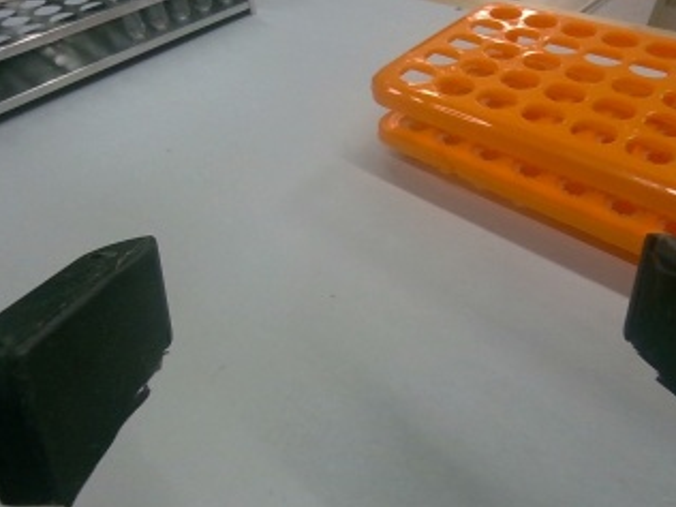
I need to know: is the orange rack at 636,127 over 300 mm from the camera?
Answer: no
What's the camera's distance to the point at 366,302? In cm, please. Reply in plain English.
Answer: The z-distance from the camera to the point at 366,302 is 19.8 cm.
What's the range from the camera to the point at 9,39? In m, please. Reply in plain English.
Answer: Measured from the camera, the point at 9,39 is 0.318 m away.
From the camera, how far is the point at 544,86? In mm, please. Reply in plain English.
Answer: The point at 544,86 sits 211 mm from the camera.
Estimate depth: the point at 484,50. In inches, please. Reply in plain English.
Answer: The camera is separated from the point at 484,50 by 9.5 in.
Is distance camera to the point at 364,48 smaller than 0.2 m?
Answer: no
